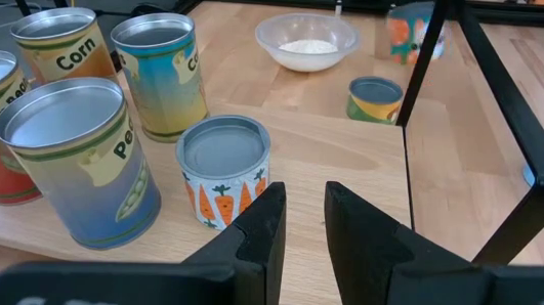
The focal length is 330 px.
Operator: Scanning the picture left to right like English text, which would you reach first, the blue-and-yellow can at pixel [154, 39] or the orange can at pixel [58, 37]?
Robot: the orange can
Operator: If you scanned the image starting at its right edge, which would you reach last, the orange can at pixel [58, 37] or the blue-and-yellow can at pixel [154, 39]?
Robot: the orange can
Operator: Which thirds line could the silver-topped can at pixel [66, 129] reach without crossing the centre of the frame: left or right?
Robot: left
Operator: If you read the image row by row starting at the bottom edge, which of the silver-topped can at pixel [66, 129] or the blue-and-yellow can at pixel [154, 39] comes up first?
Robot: the silver-topped can
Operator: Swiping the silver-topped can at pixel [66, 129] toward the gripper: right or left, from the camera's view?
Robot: right
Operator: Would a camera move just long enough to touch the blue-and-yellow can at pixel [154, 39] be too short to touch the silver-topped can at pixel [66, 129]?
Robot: no
